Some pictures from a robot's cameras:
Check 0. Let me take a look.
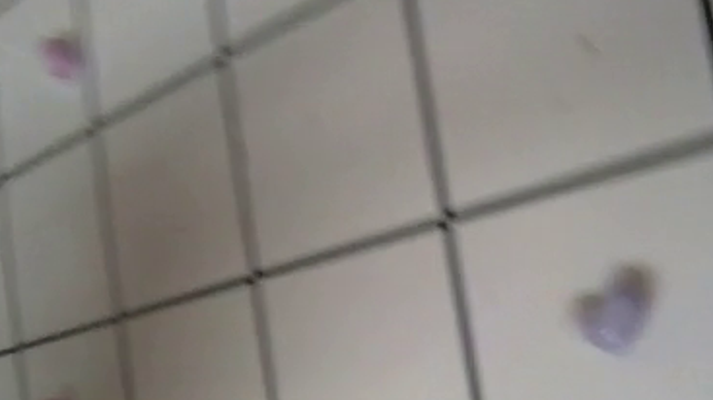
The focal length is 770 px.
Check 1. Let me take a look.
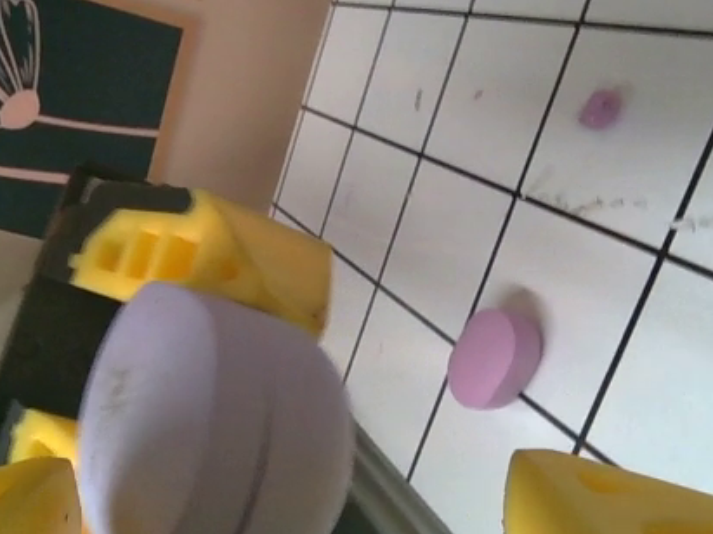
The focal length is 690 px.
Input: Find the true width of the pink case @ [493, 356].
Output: 4.4cm
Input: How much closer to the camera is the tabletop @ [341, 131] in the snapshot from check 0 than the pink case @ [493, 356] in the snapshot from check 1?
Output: 6.4cm
